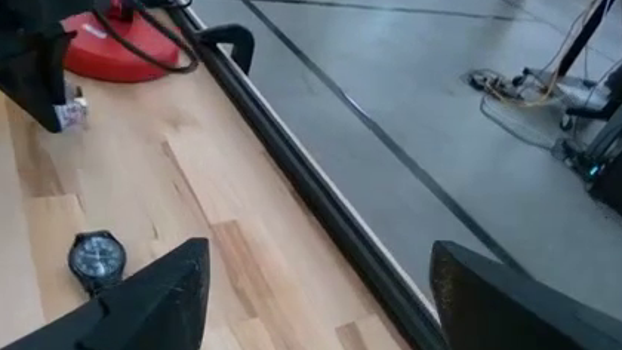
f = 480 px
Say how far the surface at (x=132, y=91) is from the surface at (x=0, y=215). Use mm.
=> Between the surface at (x=132, y=91) and the surface at (x=0, y=215), the distance is 211 millimetres.
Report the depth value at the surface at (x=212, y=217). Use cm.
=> The depth of the surface at (x=212, y=217) is 39.4 centimetres.
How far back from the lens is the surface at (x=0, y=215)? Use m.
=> The z-distance from the camera to the surface at (x=0, y=215) is 0.330 metres.
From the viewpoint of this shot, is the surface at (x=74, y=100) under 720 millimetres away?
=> yes
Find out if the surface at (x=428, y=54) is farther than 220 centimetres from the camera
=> yes
